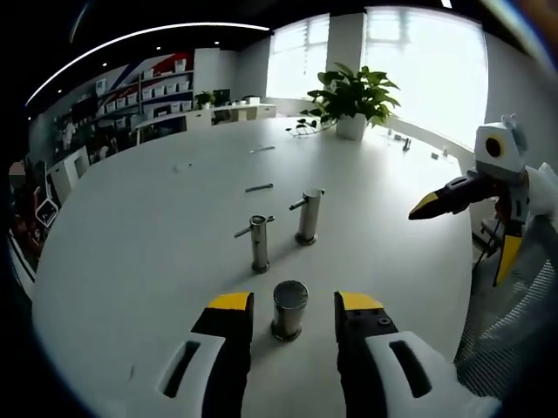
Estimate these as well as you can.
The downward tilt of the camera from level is 35 degrees.
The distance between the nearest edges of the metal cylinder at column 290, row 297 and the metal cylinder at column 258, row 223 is 5.6 centimeters.
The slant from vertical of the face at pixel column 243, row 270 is 90 degrees.
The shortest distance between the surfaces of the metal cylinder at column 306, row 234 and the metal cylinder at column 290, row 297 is 9.8 centimeters.
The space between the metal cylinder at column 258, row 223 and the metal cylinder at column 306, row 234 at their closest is 5.1 centimeters.
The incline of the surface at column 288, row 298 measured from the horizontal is 2 degrees.
